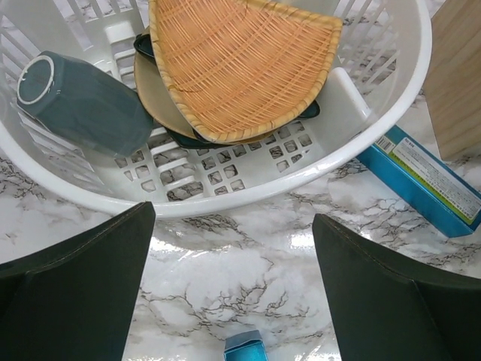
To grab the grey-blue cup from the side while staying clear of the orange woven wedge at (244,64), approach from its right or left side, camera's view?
left

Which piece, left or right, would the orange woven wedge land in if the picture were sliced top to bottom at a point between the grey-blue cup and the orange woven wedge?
right

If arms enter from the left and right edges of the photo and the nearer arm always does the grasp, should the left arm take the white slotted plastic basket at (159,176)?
yes

